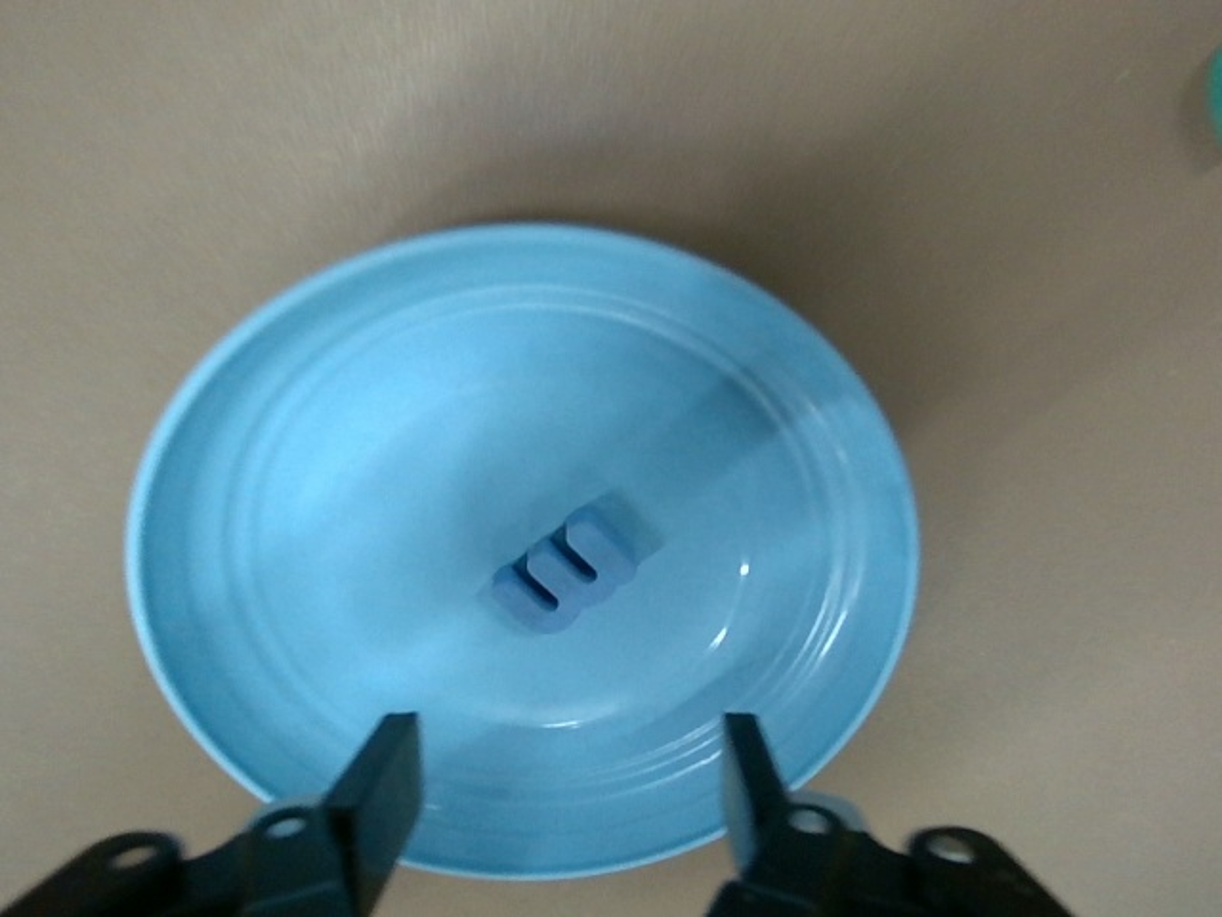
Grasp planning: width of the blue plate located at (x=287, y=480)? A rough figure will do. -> Close to 19 centimetres.
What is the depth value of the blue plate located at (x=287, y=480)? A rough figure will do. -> The depth is 18 centimetres.
